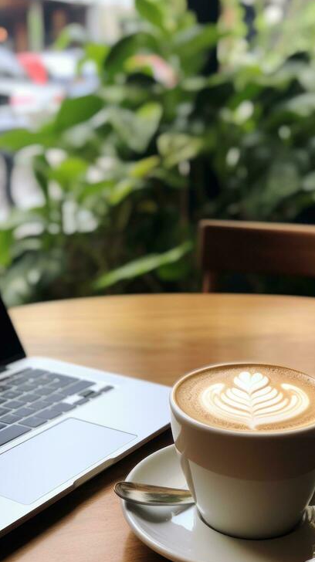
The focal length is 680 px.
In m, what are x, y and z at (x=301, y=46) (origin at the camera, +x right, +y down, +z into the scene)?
(0.57, -0.93, 2.72)

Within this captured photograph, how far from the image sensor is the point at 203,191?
232 cm

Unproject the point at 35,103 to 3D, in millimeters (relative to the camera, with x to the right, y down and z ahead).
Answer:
(-423, -612, 2353)

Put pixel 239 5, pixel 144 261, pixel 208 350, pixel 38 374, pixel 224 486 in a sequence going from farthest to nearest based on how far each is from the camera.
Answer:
pixel 239 5 → pixel 144 261 → pixel 208 350 → pixel 38 374 → pixel 224 486

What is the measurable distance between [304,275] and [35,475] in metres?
0.80

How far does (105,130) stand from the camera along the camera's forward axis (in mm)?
2168

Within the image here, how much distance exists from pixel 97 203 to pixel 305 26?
1214mm

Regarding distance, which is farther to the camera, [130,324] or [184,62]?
[184,62]

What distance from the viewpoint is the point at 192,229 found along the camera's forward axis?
2250 mm

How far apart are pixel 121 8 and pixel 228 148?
0.72 m

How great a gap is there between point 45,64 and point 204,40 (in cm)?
56

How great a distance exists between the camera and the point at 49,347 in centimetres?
83

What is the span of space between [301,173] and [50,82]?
0.92 m

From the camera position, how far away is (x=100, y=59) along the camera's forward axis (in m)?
2.16

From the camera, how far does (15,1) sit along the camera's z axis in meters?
2.22

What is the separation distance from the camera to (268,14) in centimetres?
266

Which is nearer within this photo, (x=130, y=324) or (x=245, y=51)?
(x=130, y=324)

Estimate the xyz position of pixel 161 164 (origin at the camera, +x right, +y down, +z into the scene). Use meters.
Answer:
(0.01, -0.38, 2.22)

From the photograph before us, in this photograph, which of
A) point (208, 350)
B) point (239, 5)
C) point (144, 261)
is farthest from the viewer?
point (239, 5)

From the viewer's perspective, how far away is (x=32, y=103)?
7.71 feet

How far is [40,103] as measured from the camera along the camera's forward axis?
7.75ft

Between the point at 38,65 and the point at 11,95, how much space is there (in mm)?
153

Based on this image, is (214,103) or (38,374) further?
(214,103)
